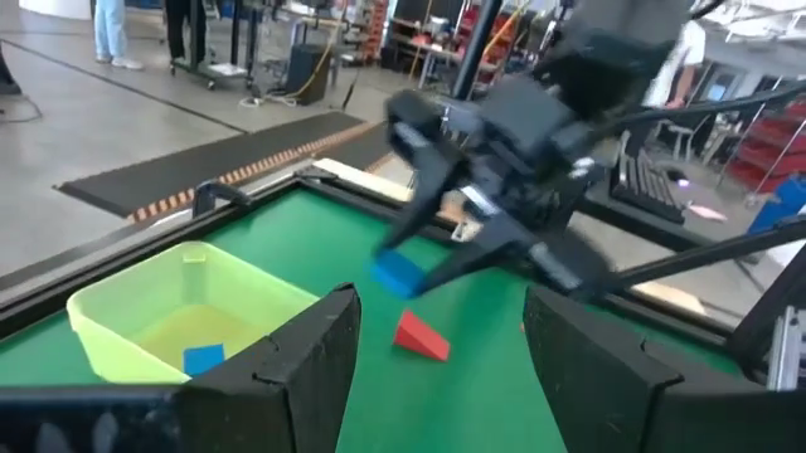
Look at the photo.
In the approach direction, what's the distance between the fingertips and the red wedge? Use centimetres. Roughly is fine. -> approx. 27 centimetres
